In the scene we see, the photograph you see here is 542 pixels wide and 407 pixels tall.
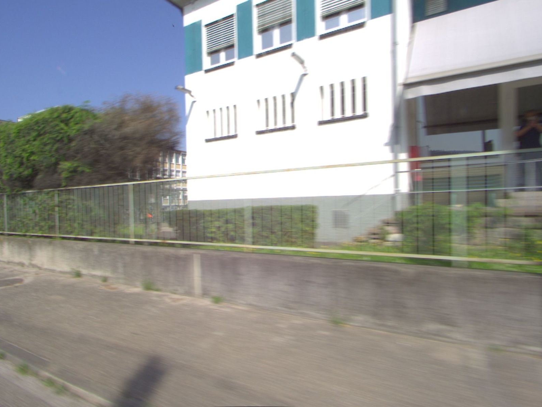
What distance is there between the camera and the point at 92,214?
656cm

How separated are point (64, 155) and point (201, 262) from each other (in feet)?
14.0

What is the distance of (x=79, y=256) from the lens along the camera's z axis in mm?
6393

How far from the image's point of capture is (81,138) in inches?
254

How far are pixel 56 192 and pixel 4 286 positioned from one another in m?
2.13

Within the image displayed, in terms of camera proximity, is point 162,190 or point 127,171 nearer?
point 127,171

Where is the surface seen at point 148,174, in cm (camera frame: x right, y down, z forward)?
(-248, -57, 657)

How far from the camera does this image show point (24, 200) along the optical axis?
7795mm

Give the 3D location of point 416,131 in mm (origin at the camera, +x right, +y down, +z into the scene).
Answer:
(3938, -1881, 9337)

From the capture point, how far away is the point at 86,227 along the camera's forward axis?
21.9 feet

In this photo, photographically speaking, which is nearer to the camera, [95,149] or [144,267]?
[144,267]

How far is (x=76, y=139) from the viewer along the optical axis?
21.2 feet

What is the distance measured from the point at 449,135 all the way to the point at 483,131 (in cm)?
157

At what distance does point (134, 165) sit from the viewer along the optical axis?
5738 millimetres

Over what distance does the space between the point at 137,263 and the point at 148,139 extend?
206cm

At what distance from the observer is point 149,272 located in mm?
5384

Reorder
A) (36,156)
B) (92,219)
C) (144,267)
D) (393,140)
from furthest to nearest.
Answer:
(393,140) → (36,156) → (92,219) → (144,267)

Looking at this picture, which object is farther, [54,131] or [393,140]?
[393,140]

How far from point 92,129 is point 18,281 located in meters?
3.25

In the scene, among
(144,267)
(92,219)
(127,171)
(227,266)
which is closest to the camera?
(227,266)

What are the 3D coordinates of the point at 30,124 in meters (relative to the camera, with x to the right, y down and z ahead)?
(-5.25, -1.64, 6.97)

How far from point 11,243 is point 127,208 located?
13.9 ft

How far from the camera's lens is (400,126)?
26.9 ft
